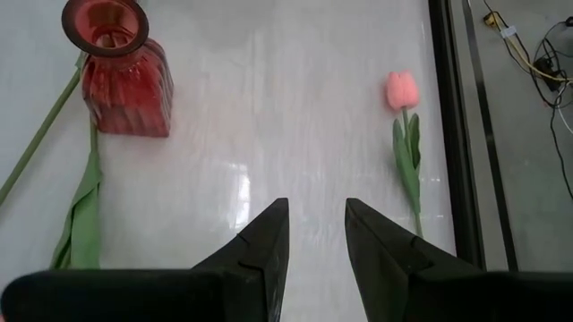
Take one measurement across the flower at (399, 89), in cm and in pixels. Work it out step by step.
True size ≈ 3.5 cm
Edges: (386, 93), (416, 86)
Size in the image = √((416 − 386)² + (93 − 86)²) = 31 px
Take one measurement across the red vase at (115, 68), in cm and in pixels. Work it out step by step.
True size ≈ 5.2 cm
Edges: (81, 79), (164, 55)
Size in the image = √((164 − 81)² + (79 − 55)²) = 86 px
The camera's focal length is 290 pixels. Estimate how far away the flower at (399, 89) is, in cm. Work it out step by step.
Distance = focal length × true size / size in the image = 290 × 3.5 / 31 = 32.7 cm
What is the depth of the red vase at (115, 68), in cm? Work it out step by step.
Distance = focal length × true size / size in the image = 290 × 5.2 / 86 = 17.5 cm
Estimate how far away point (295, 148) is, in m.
0.287
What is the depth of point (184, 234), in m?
0.235
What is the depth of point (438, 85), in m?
0.378
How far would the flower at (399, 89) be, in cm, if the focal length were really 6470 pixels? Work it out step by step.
Distance = focal length × true size / size in the image = 6470 × 3.5 / 31 = 730.5 cm
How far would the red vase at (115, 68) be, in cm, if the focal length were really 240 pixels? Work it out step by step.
Distance = focal length × true size / size in the image = 240 × 5.2 / 86 = 14.5 cm
